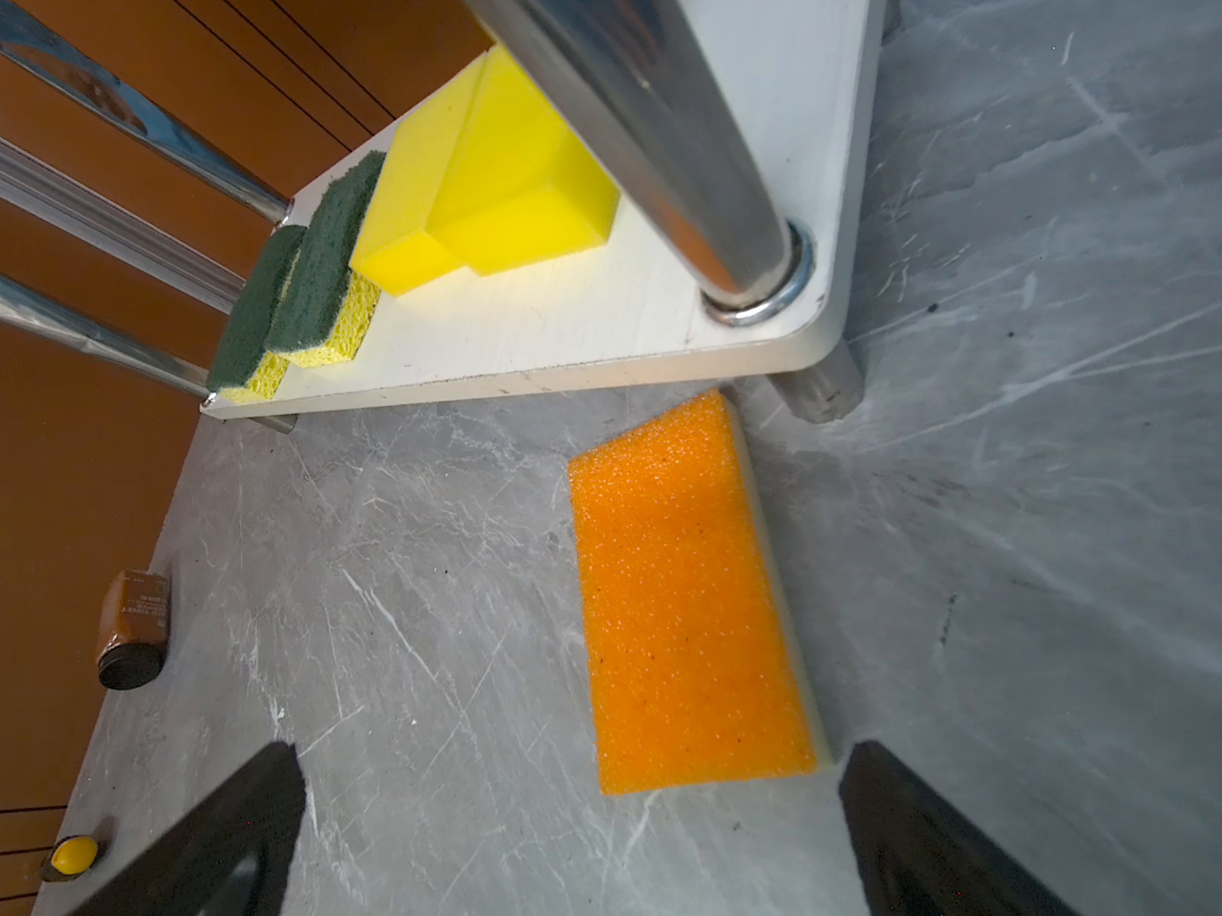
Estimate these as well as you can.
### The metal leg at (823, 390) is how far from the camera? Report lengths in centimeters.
From the lens, the metal leg at (823, 390) is about 16.7 centimeters away.

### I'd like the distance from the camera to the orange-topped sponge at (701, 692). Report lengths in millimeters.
The estimated depth of the orange-topped sponge at (701, 692) from the camera is 161 millimeters.

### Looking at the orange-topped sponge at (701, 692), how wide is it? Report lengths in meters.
The orange-topped sponge at (701, 692) measures 0.069 meters across.

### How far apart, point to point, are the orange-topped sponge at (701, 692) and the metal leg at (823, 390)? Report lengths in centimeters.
The metal leg at (823, 390) lies at a distance from the orange-topped sponge at (701, 692) of about 9.5 centimeters.

